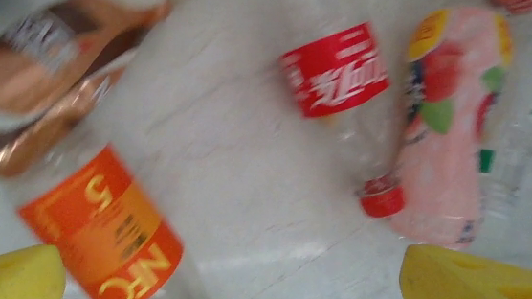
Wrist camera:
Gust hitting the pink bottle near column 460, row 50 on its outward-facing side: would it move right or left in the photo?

left

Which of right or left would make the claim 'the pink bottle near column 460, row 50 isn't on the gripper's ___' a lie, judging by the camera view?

right

